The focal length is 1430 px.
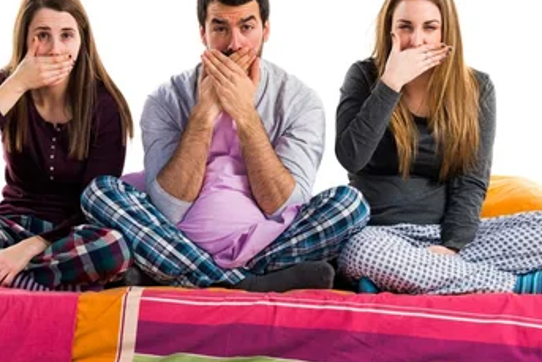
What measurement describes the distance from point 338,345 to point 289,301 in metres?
0.18

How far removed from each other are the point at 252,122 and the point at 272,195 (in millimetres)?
232

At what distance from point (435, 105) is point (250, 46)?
625mm

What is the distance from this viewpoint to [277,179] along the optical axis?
172 inches

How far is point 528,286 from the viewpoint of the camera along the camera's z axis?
4251mm

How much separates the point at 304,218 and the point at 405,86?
0.65 metres

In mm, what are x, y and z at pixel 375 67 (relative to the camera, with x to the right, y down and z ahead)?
(337, -368, 4647)

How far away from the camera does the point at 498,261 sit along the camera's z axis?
435 cm

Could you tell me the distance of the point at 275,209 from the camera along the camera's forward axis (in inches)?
172

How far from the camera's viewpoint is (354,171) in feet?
14.9

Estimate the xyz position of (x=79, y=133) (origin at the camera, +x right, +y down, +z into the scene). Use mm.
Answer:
(-604, -150, 4503)

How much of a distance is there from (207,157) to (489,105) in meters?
0.93

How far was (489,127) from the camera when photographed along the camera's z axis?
4.63m

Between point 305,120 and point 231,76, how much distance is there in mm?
285

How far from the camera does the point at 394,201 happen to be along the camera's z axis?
4.57 metres

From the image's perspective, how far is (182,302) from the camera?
3.96 meters

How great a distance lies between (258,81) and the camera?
4.53m

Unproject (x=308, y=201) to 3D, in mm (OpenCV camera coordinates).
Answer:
(117, 63, 4433)
